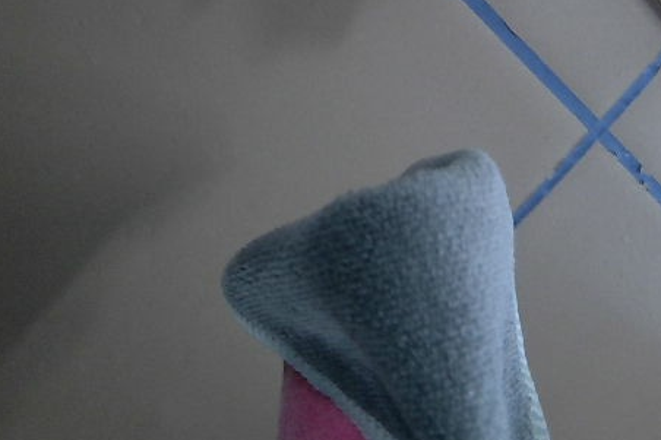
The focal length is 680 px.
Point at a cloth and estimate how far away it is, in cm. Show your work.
Location: (310, 290)
Opposite edges: (280, 352), (516, 310)
Span in pixels = sqrt((516 - 280)**2 + (352 - 310)**2) = 240 px
Physical span ~ 6.3 cm
Distance from the camera = focal length * physical span / span in pixels = 680 * 6.3 / 240 = 17.9 cm
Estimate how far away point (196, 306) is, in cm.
41.3
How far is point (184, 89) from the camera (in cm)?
37.7
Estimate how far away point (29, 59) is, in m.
0.350
